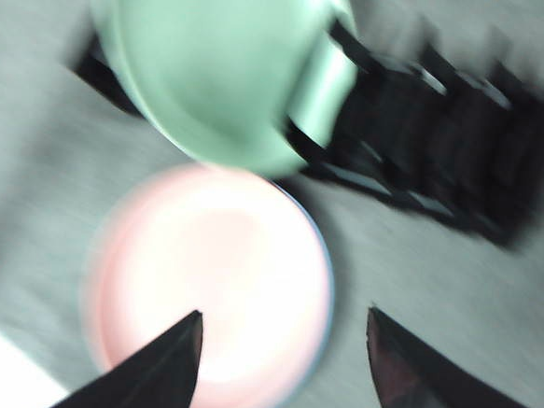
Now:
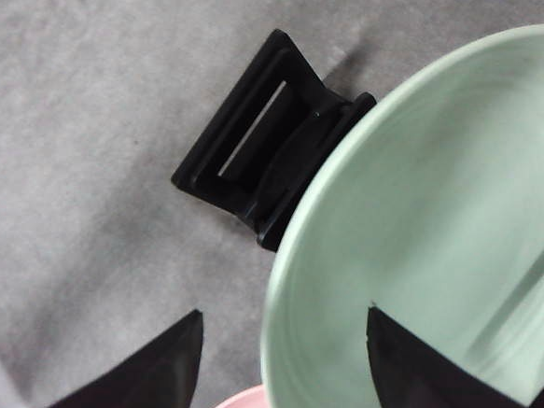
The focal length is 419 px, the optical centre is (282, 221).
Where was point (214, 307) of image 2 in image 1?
[125, 181]
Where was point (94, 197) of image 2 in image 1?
[24, 142]
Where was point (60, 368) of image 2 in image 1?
[5, 271]
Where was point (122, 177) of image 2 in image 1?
[45, 121]
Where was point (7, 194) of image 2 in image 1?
out of view
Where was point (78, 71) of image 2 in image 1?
[4, 63]
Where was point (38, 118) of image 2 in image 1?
out of view
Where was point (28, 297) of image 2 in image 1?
out of view
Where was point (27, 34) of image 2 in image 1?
out of view
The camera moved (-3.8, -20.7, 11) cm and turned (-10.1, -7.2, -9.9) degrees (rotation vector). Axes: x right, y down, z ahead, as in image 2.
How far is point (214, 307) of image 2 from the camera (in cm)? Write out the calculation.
Same point in image 1: (125, 181)
Lens distortion: small
With the camera's turn undone = (125, 181) rotated by (10.1, 7.2, 9.9) degrees = (193, 85)
Disparity in y = 85 − 307 = -222 px
Pixels from centre = 85 − 221 = -136 px
Depth = (focal length × move down − pixels from centre × move ahead) ÷ disparity = (419 × (-20.7) − (-136) × 11) ÷ (-222) = (-8673.3 − (-1496)) ÷ (-222) = -7177.3 ÷ (-222) = 32.3 cm
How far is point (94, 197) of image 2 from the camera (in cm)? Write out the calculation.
Same point in image 1: (24, 142)
Lens distortion: small
With the camera's turn undone = (24, 142) rotated by (10.1, 7.2, 9.9) degrees = (102, 31)
Disparity in y = 31 − 197 = -166 px
Pixels from centre = 31 − 221 = -190 px
Depth = (focal length × move down − pixels from centre × move ahead) ÷ disparity = (419 × (-20.7) − (-190) × 11) ÷ (-166) = (-8673.3 − (-2090)) ÷ (-166) = -6583.3 ÷ (-166) = 39.7 cm
